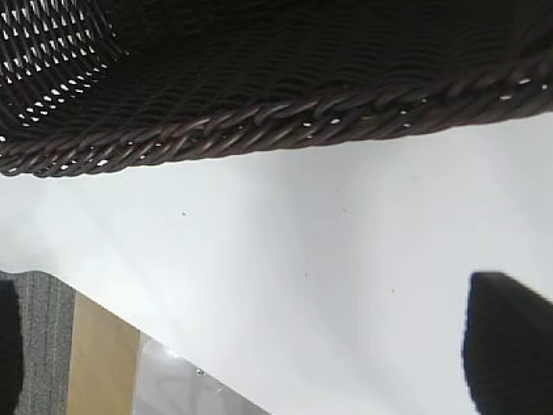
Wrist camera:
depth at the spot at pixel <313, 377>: 14.3 in
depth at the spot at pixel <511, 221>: 11.8 in
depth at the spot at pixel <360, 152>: 12.8 in
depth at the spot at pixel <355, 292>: 13.4 in
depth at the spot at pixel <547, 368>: 3.8 in
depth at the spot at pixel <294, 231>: 13.7 in
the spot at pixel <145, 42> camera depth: 14.3 in
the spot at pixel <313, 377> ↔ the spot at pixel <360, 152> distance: 4.8 in
